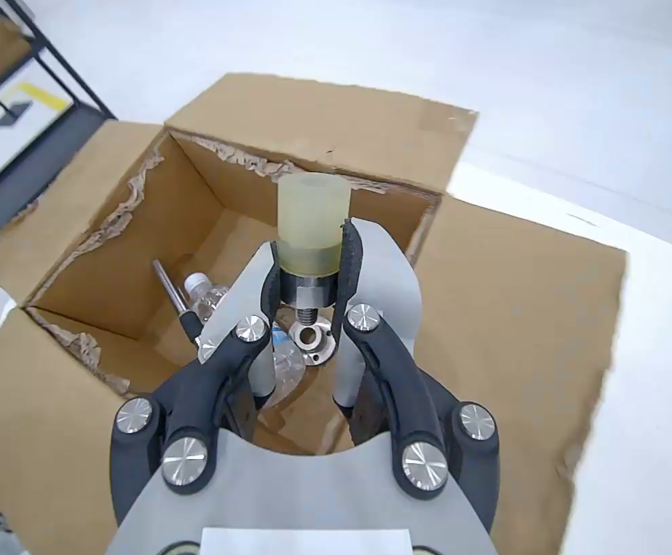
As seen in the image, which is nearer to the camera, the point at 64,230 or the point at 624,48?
the point at 64,230

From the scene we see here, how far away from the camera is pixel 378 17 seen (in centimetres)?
160.5

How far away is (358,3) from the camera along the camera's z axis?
1.686 metres

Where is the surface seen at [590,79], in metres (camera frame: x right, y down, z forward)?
(1.033, -0.792, 1.232)

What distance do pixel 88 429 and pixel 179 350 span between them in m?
0.172

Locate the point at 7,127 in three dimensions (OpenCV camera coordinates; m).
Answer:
(-2.219, -0.992, 1.875)

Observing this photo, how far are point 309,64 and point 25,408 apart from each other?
1.771 metres

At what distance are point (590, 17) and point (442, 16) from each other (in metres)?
0.689

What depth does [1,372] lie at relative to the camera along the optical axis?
25.1cm

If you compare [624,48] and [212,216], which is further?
[624,48]

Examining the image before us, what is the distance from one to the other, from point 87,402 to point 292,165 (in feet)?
0.799

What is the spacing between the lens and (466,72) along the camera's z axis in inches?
53.00

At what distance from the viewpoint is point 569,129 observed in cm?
116.0

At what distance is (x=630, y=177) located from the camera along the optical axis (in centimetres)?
105.4

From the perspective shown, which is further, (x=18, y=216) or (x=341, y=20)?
(x=341, y=20)

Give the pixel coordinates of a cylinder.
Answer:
[313, 220]

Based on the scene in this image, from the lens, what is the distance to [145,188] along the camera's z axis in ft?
1.096

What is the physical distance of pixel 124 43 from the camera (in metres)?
1.976
